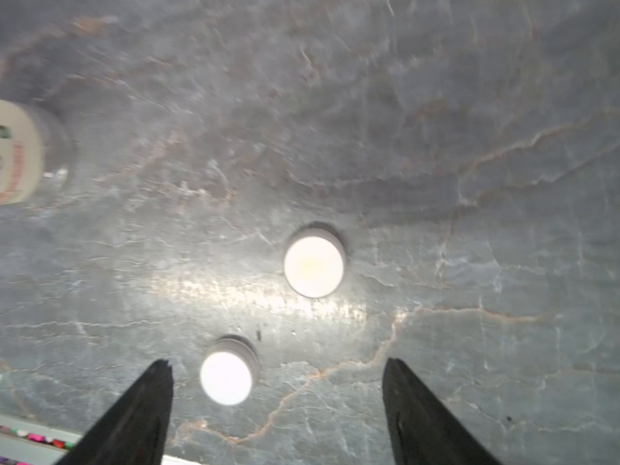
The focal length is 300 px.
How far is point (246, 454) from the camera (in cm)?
22.2
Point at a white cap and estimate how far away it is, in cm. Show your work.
Pixel: (316, 251)
Opposite edges: (284, 262), (344, 262)
Size in the image = 344 - 284 = 60 px
Physical size ≈ 3.7 cm
Distance from the camera = focal length × physical size / size in the image = 300 × 3.7 / 60 = 18.5 cm
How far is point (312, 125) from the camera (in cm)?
18.8
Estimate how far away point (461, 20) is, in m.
0.168
